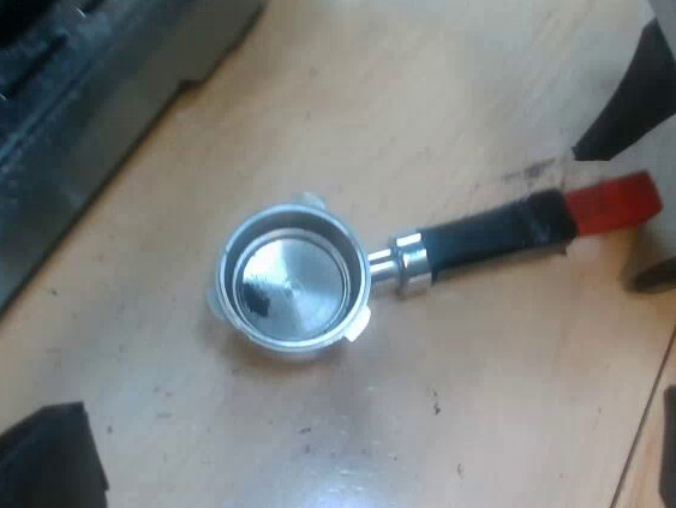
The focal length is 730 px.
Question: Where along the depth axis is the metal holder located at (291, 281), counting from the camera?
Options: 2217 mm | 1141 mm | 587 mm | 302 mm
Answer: 302 mm

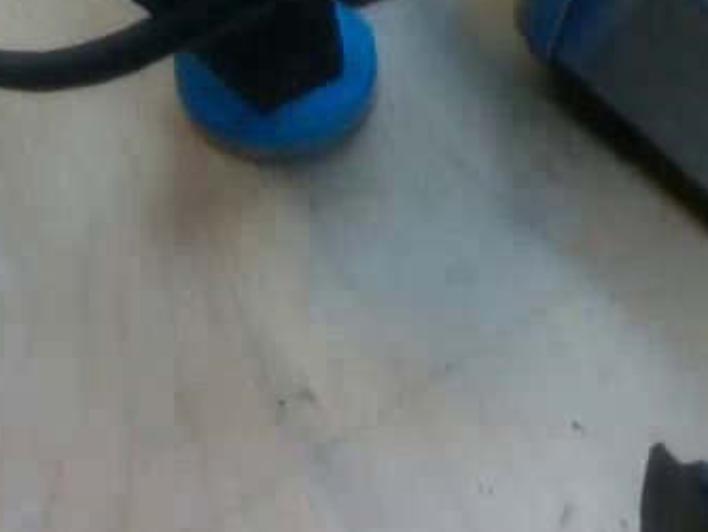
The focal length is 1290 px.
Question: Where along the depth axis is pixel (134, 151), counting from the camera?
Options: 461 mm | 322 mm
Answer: 322 mm

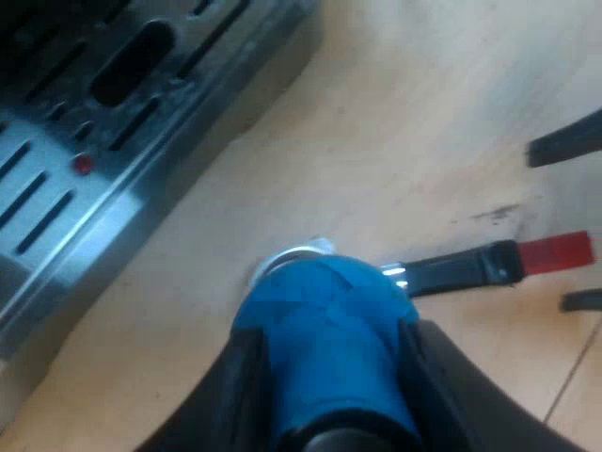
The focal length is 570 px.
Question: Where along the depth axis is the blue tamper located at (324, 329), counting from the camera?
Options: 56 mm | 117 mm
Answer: 117 mm

